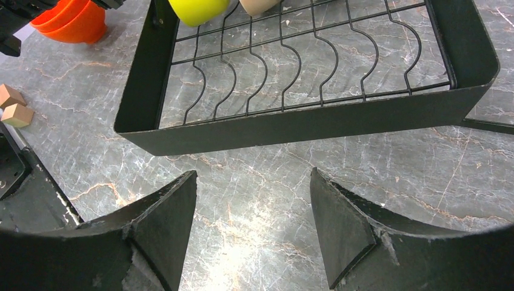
whats the distance gripper tips -> the orange bowl at (84, 30)
0.413m

